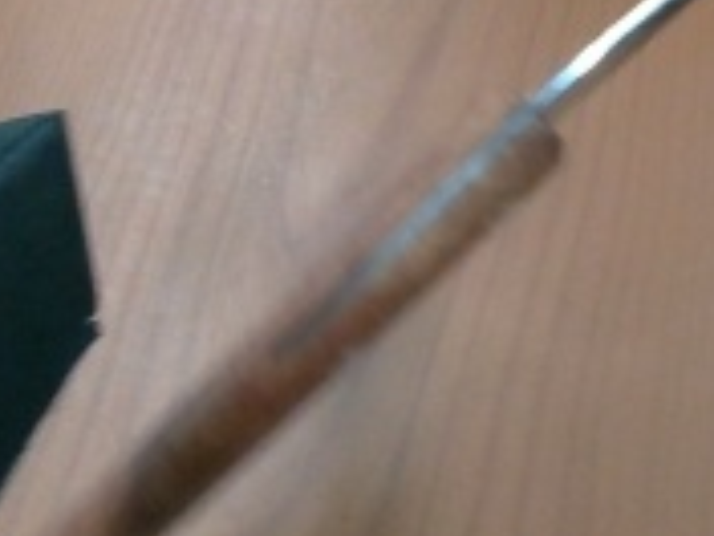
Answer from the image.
**Question:** Find the depth of pixel (196, 91). Use a full sentence.
**Answer:** Pixel (196, 91) sits 20.6 centimeters from the camera.

**Question:** How far back from the lens is the wooden handle at (273, 371)? Use a full sentence.
**Answer:** Along the camera's viewing axis, the wooden handle at (273, 371) is 18.3 centimeters out.

**Question:** If you measured straight from pixel (306, 176) to pixel (200, 509) with a ruler, what would you get? Use a full sentence.
**Answer:** A straight line from pixel (306, 176) to pixel (200, 509) would be 7.4 centimeters long.

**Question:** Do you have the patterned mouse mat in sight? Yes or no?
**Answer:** No

